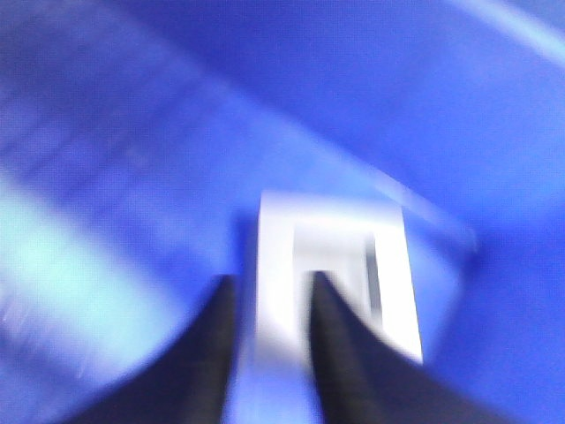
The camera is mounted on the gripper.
The surface at (173,410) and the surface at (36,172) are 320 mm apart.
The surface at (552,131) appears at a camera distance of 284 mm.
Comparing how far the surface at (490,155) and the surface at (349,246) are from the camera, the nearer is the surface at (349,246).
From where the picture was taken, the surface at (36,172) is about 331 mm away.
From the lens, the surface at (323,33) is about 326 mm away.
